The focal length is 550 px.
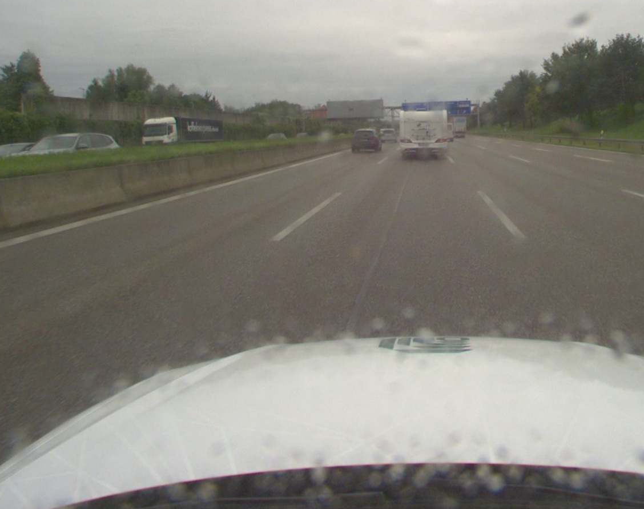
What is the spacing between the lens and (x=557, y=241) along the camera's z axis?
720 centimetres

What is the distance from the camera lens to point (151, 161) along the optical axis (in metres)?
14.5

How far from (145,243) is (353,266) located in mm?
3310

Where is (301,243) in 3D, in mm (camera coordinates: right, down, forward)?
(-238, -183, 7986)

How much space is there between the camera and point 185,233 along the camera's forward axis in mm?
8821

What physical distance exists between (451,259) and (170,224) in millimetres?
5264

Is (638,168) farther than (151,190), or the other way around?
(638,168)

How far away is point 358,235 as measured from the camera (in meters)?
8.22

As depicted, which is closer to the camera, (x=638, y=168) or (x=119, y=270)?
(x=119, y=270)

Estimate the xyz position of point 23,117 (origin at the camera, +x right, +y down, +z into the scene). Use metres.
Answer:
(-25.91, -12.31, 52.74)

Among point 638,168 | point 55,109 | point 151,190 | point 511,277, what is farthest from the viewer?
point 55,109

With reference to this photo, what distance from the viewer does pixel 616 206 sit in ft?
32.7

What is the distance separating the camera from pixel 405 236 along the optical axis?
8030 mm

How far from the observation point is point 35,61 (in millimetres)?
58816

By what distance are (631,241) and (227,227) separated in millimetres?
6127

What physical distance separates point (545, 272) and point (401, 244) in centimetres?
226

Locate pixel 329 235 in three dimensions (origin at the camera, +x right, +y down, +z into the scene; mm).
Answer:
(151, -292, 8508)

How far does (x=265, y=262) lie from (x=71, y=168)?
6.42m

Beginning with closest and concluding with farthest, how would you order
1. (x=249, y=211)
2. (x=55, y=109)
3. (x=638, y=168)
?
1. (x=249, y=211)
2. (x=638, y=168)
3. (x=55, y=109)

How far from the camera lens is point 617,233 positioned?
7.48 meters

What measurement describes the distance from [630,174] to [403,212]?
35.1 ft

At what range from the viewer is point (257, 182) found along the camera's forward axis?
56.8ft

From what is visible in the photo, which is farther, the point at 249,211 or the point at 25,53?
the point at 25,53
